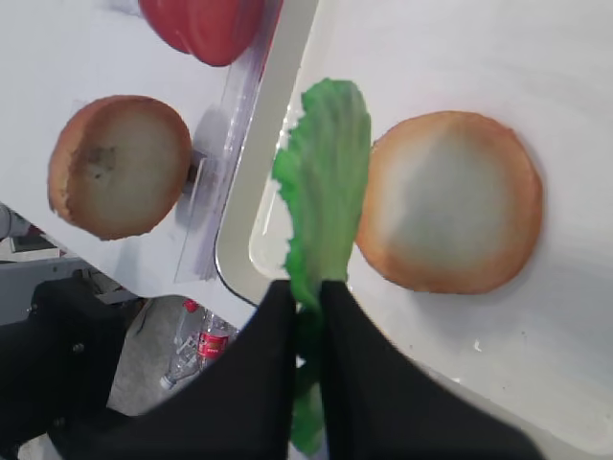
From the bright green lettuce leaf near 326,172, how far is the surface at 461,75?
approx. 15.8 centimetres

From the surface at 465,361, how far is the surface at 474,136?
approx. 11.9 centimetres

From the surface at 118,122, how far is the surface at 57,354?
approx. 21.5 centimetres

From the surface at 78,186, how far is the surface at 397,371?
approx. 24.1 centimetres

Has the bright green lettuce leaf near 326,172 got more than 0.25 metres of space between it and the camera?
no

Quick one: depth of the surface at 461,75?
approx. 25.1 centimetres

